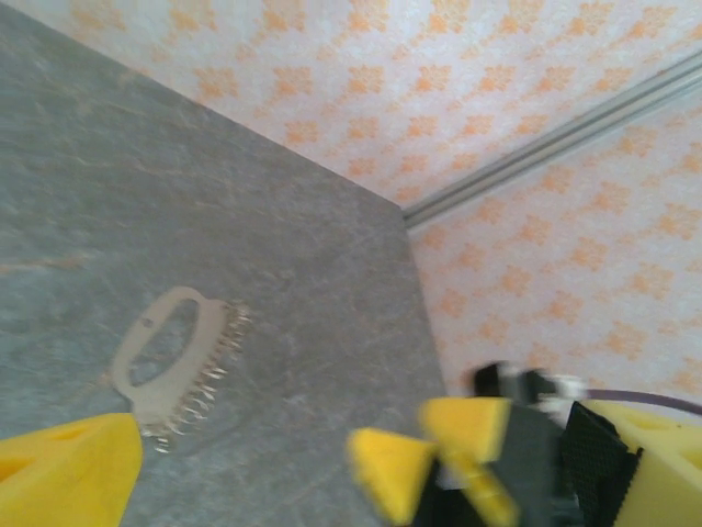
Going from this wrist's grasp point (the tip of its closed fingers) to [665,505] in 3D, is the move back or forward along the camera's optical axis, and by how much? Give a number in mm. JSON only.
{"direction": "back", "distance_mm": 28}

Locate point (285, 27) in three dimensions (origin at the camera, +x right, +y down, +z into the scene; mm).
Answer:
(-67, -264, 479)

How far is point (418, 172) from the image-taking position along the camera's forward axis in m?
0.79

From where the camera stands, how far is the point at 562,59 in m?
0.59

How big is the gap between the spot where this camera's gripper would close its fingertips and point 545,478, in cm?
15.5

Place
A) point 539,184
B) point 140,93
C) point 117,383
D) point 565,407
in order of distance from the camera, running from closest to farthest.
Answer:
point 565,407
point 117,383
point 140,93
point 539,184

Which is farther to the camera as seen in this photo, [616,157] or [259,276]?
[616,157]

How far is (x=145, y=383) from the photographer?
36.3 centimetres

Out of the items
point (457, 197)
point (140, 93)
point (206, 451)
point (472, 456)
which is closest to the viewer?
point (472, 456)

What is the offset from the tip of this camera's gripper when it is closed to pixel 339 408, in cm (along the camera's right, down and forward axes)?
(-0.9, 14.3, 43.6)

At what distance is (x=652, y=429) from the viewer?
2.99 inches

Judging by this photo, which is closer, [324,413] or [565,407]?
[565,407]

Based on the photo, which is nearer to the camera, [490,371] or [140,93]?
[490,371]

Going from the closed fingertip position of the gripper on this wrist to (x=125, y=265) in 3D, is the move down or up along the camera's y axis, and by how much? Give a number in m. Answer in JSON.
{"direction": "up", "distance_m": 0.034}

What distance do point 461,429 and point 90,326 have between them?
299 mm

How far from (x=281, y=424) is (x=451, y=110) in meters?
0.50

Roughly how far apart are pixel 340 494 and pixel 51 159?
17.40 inches

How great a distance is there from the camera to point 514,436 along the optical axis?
0.672 ft

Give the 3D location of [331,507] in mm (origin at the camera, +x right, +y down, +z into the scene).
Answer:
(-15, 263, 463)

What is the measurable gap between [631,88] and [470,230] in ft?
1.09

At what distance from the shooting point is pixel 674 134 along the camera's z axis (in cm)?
63.9

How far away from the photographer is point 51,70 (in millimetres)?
406

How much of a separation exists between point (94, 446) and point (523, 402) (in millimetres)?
267

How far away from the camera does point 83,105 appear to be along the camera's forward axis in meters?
0.42

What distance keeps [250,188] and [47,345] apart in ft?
0.99

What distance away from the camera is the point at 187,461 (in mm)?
365

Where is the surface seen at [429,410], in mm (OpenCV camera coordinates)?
(43, 74, 219)
